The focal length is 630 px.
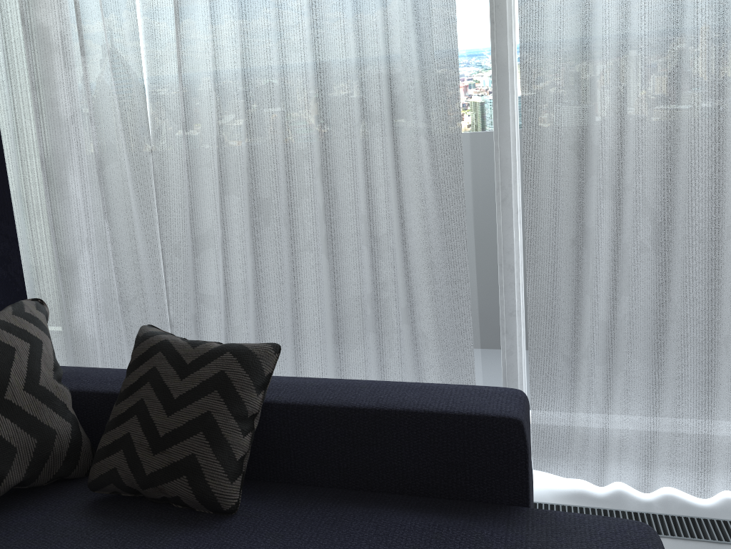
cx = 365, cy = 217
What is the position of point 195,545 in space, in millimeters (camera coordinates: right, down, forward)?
(-342, 659, 1272)

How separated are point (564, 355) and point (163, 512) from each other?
3.92 feet

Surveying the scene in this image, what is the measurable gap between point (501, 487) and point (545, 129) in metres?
1.00

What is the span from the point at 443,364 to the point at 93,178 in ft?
4.77

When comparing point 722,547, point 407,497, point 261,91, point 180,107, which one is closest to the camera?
point 407,497

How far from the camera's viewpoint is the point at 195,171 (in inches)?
86.3

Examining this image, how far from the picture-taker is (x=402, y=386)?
1.56 m

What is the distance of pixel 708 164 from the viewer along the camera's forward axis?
1749 mm

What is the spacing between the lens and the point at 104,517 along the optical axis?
1.40 metres

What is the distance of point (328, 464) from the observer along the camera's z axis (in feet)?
4.97

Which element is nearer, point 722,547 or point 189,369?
point 189,369

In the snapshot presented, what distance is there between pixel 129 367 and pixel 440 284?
98 cm

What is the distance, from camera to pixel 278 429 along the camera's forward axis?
154 centimetres

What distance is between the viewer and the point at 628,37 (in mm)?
1751

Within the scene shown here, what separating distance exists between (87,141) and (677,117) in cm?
198

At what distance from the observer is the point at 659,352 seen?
1.82 m

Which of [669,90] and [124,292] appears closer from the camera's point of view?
[669,90]

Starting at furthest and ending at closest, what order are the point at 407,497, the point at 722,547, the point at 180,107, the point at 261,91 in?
the point at 180,107 > the point at 261,91 > the point at 722,547 > the point at 407,497

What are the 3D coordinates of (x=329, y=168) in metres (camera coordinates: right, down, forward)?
(-0.12, -0.16, 2.06)

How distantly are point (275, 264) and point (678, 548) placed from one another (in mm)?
1453

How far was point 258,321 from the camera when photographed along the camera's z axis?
7.25ft

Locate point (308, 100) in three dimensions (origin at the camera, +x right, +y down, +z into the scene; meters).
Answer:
(-0.19, -0.40, 2.13)
